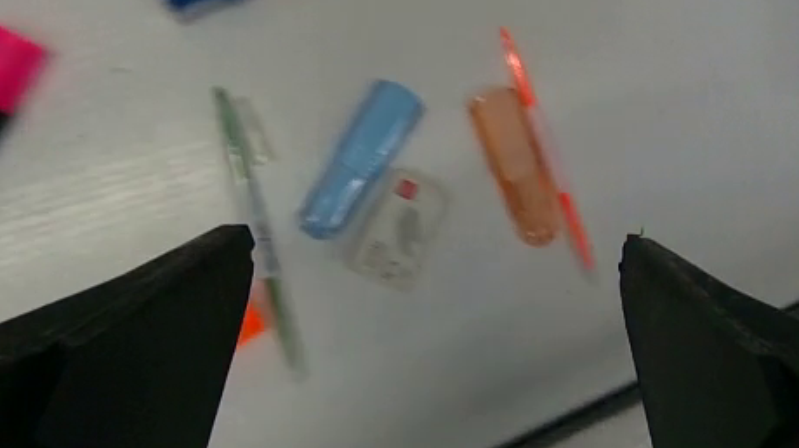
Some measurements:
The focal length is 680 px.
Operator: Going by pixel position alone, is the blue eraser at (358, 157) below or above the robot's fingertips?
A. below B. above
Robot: B
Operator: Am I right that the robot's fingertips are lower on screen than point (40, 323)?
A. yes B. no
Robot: B
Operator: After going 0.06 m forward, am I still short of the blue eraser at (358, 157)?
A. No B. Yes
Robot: B
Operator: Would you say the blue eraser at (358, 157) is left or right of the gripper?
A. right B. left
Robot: B
